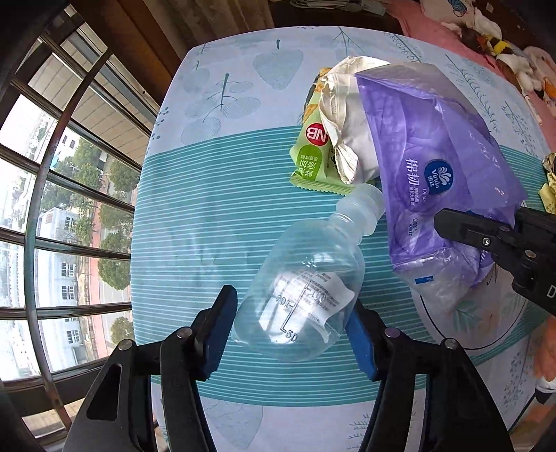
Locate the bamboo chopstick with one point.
not in frame

What's the z-distance of the spot at pixel x=122, y=144 from the camera?
39.2 centimetres

Is distance camera to the spot at pixel x=332, y=369 smaller than 10 centimetres? Yes or no?
no

At which pixel can you see a green snack packet, and how far away, in centimeters?
x=313, y=156, 14.5 centimetres

